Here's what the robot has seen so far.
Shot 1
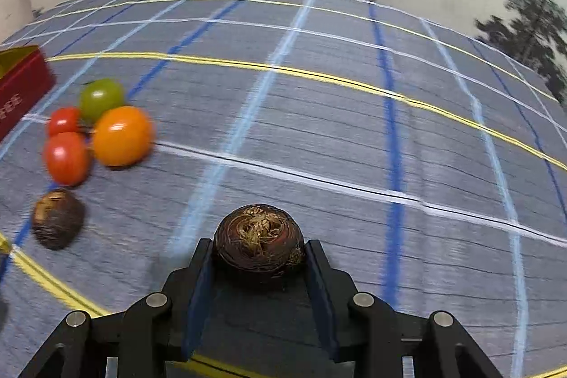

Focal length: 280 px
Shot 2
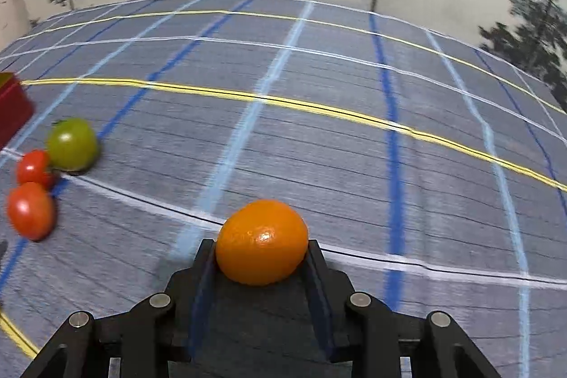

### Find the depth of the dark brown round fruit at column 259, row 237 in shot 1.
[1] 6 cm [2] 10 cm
2

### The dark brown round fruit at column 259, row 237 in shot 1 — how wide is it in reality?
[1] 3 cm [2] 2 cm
1

